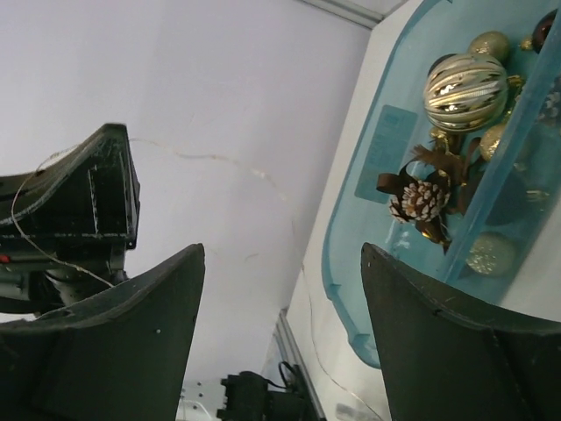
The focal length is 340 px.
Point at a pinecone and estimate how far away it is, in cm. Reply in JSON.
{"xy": [423, 199], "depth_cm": 36.8}
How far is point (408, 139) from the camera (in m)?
0.443
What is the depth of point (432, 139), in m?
0.412
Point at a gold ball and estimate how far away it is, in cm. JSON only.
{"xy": [492, 43], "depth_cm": 33.3}
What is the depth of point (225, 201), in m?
0.817
